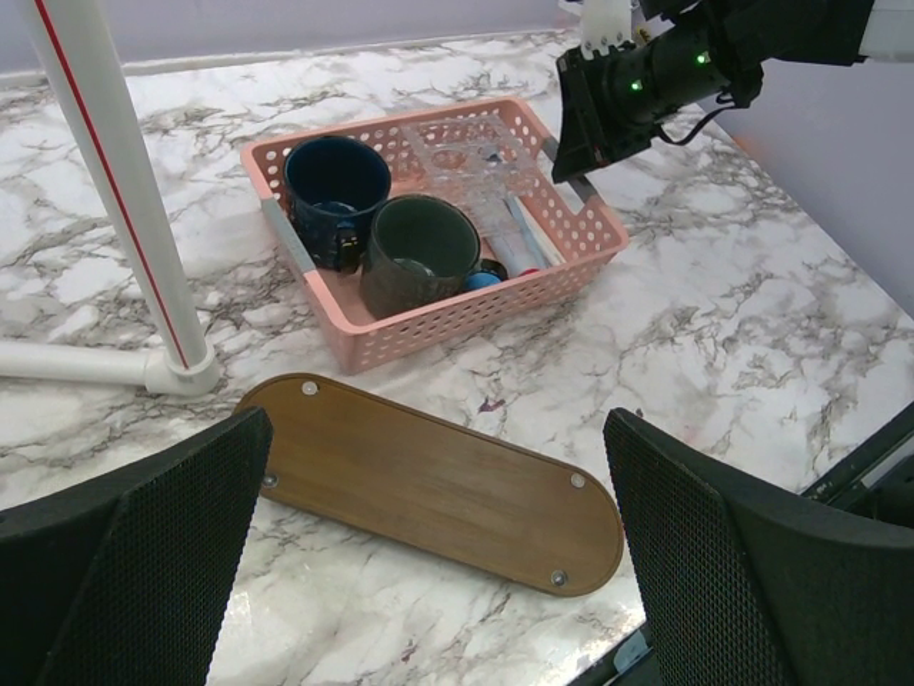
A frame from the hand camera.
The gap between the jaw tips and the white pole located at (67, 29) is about 19 centimeters.
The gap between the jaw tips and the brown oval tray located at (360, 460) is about 28 centimeters.
